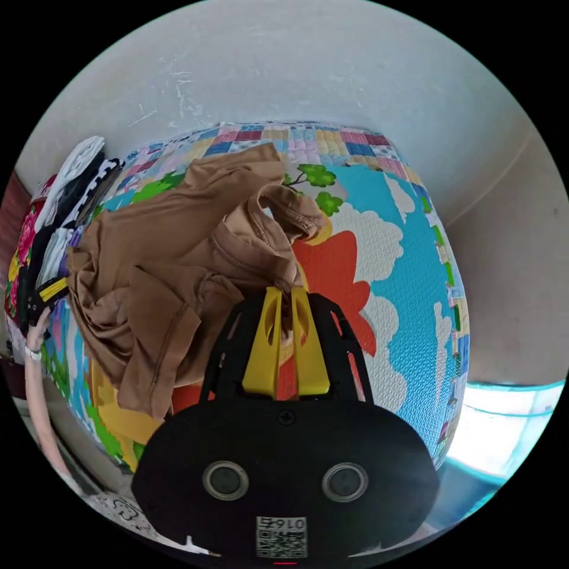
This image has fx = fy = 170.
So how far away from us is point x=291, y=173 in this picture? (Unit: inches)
12.1
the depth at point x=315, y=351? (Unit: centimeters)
7.3
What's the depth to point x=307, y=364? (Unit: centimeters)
6.7
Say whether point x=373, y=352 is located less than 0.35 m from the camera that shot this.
yes
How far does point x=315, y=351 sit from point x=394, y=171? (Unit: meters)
0.485
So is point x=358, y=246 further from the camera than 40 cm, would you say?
no
